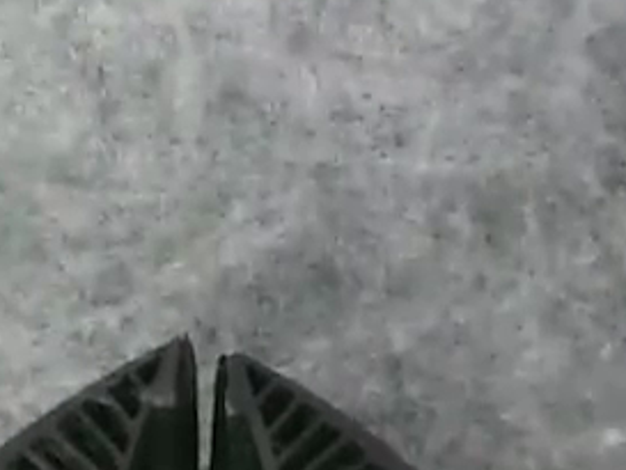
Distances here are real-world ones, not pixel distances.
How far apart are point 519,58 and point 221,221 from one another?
1.90 inches

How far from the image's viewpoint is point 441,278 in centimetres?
14.5

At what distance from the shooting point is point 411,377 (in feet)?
0.475

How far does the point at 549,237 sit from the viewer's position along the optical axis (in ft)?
0.478

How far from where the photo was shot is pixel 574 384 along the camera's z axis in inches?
5.69

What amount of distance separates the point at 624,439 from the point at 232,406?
0.188 feet

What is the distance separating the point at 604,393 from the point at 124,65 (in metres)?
0.081

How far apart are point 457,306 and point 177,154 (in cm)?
4.5

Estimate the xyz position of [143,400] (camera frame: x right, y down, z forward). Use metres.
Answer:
(-0.020, 0.019, 0.119)

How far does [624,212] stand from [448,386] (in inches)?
1.37

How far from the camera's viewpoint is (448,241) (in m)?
0.146

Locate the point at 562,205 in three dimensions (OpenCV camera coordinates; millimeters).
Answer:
(35, -4, 146)

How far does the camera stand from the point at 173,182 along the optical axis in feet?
0.480

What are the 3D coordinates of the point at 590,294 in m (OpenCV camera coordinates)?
(0.039, 0.008, 0.145)

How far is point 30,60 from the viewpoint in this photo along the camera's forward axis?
0.147 metres

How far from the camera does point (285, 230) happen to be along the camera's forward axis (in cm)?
14.6

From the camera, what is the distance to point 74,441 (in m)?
0.114
